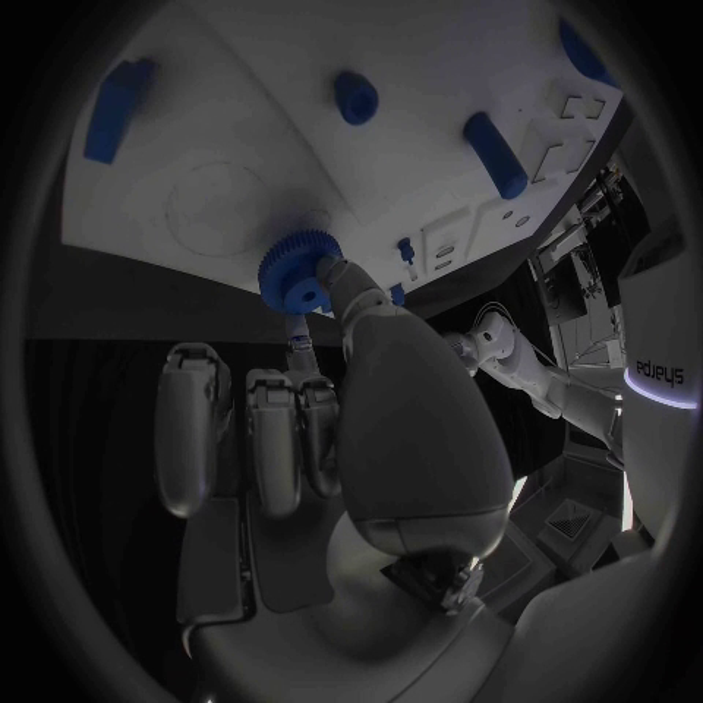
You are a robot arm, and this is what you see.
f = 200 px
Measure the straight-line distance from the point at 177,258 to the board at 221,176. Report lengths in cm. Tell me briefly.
I'd say 6.2 centimetres.
